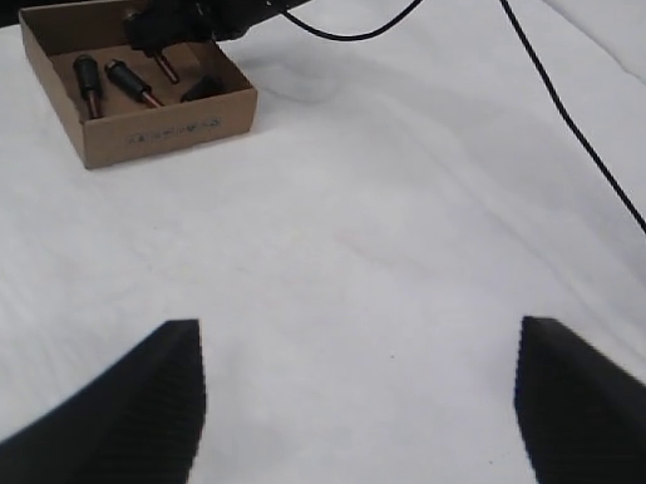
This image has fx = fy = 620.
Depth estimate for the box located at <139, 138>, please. 0.490 m
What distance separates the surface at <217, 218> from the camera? 0.494 m
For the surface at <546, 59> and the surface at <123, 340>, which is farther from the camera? The surface at <546, 59>
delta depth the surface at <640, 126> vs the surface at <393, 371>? 0.262 m
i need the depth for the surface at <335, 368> 0.445 m
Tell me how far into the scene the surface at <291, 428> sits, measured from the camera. 0.414 m
